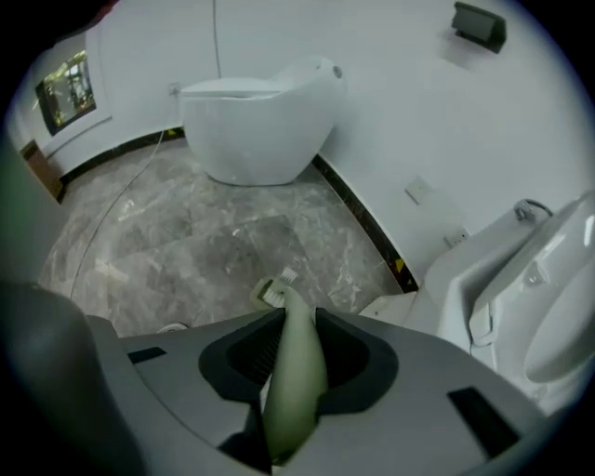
What's the length of the vector from pixel x=368, y=163 to pixel x=363, y=266 in millimetres? about 508 mm
What's the straight distance from pixel x=421, y=195 over to pixel x=385, y=210 in millimetres? about 182 mm
From the camera's point of view, is pixel x=266, y=209 more than 380 mm away? (yes/no) yes
I want to know how far pixel x=421, y=195 is from the camera. Use millimetres. about 443 mm
Estimate depth: pixel x=363, y=266. Use millimetres. about 619 mm
Please tell me the depth of pixel x=336, y=192 as seen from the camera. Use millimetres. about 838 mm
Camera-to-pixel x=368, y=163 range in millimetres? about 605 mm
What distance separates pixel x=266, y=209 from pixel x=179, y=247 in millimetres? about 389 mm
